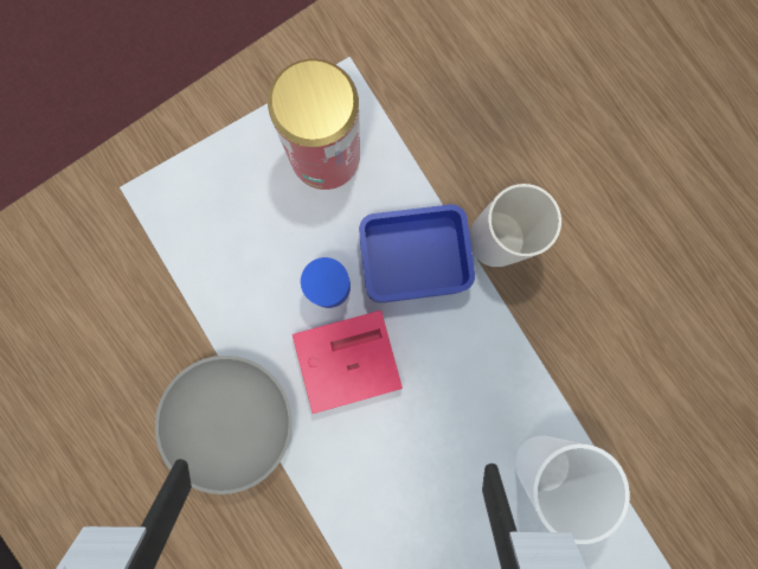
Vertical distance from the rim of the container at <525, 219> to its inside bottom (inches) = 3
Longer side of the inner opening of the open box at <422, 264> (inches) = 3
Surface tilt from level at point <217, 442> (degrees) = 0
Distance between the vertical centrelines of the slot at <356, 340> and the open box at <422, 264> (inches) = 4
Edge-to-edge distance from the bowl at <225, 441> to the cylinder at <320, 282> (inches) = 3
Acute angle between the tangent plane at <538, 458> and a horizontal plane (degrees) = 83
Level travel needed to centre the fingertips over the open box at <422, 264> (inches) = 5
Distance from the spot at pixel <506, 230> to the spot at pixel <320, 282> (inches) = 7
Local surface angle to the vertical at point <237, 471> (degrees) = 49
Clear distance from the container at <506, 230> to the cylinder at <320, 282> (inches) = 5
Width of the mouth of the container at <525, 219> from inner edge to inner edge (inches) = 2
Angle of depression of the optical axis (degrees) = 85
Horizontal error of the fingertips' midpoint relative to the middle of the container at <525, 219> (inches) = 7
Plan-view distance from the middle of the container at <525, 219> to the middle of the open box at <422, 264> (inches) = 3
